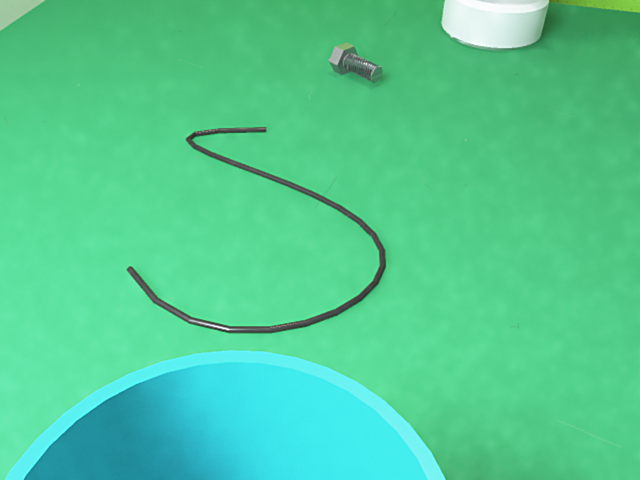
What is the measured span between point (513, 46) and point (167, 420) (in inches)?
17.84

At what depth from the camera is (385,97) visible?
465 millimetres

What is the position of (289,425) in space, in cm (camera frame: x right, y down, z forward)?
(-0.7, 4.3, 15.9)

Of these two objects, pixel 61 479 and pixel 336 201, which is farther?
pixel 336 201

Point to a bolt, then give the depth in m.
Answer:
(354, 64), 0.476 m

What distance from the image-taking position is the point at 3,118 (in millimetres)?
426

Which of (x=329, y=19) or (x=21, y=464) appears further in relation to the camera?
(x=329, y=19)

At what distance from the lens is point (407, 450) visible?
134 millimetres

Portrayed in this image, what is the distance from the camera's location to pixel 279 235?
1.140 feet

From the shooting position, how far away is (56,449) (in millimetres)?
133

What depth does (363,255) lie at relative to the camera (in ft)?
1.11

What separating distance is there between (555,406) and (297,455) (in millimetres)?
144

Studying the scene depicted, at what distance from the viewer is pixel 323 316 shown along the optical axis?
0.987 feet

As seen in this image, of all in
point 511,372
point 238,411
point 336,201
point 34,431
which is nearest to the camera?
point 238,411

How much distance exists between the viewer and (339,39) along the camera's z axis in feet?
1.76

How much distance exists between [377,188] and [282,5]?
273mm

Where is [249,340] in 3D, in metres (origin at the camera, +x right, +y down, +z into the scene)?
(-0.030, 0.042, 0.292)
